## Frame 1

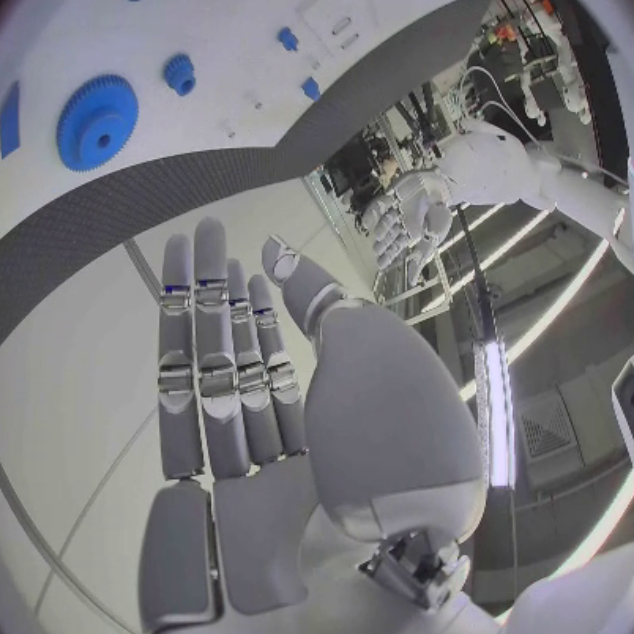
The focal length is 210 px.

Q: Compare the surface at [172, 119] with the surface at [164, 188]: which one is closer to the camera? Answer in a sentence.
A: The surface at [172, 119] is closer to the camera.
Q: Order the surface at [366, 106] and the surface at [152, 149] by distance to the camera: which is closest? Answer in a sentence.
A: The surface at [152, 149] sits closer.
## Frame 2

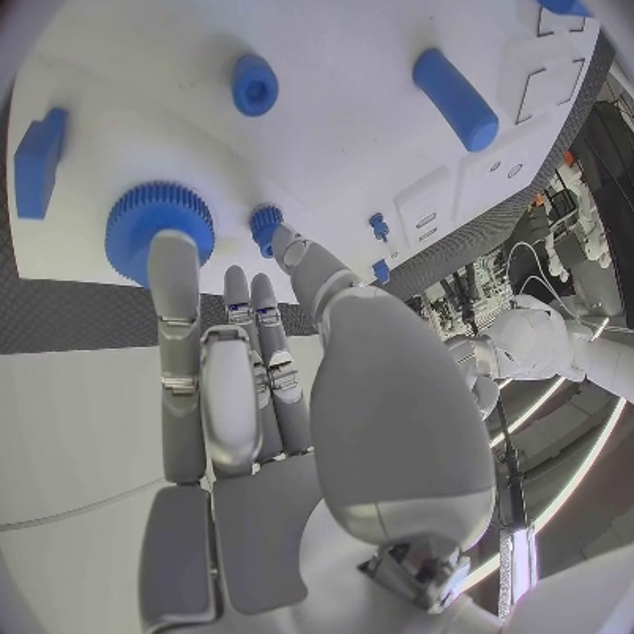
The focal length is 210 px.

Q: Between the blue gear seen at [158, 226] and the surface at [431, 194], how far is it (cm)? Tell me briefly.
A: Best guess: 20.8 cm.
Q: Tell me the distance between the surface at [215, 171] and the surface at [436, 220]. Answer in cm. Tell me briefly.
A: ~22.5 cm
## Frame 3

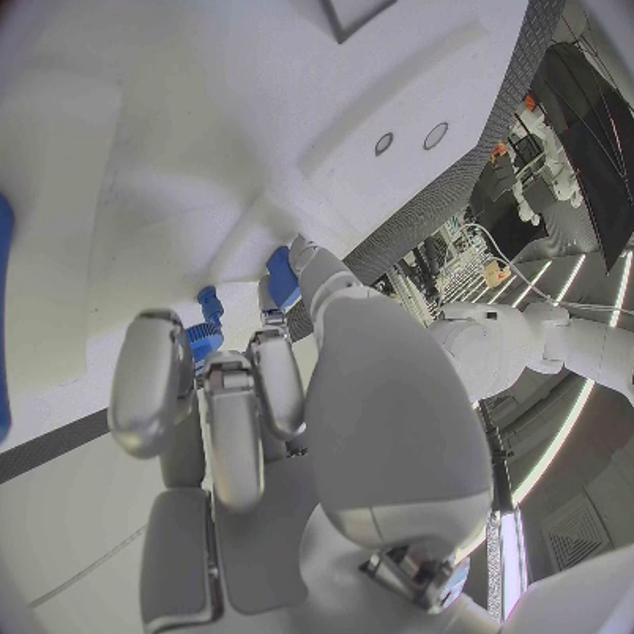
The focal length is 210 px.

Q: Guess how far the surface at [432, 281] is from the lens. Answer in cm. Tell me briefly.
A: Somewhere near 68.7 cm.
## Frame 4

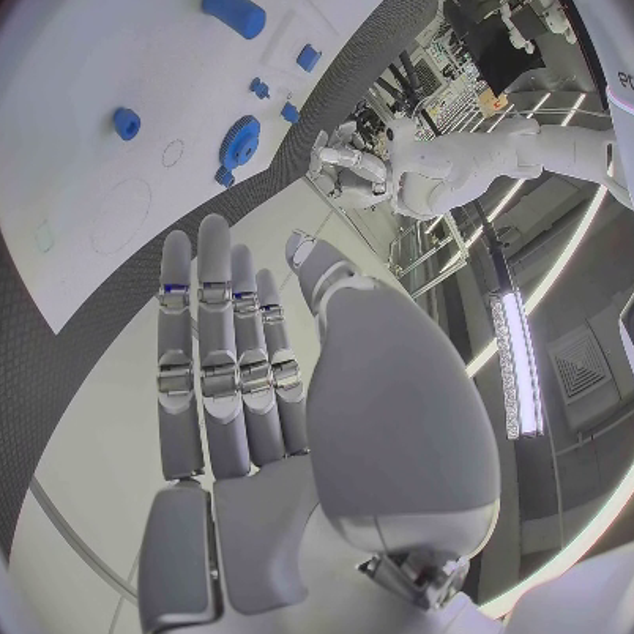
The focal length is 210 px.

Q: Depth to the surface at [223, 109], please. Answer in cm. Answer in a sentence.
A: The depth is 16.8 cm.
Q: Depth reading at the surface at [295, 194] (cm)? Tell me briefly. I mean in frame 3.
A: 10.8 cm or so.
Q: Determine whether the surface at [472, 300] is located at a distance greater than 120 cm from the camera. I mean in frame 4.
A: yep
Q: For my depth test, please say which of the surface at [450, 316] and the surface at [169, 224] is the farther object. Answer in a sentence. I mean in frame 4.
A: The more distant is the surface at [450, 316].
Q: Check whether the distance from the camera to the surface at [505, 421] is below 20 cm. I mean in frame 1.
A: nope
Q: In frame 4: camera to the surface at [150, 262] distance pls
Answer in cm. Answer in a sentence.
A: The surface at [150, 262] sits about 23.9 cm away.
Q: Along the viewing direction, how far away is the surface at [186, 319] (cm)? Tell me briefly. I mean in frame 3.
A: 14.1 cm from the camera.
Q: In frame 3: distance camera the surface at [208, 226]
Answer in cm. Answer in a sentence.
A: It's roughly 9.0 cm from the lens.
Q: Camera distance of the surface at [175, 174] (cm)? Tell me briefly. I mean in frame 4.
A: Approximately 17.6 cm.
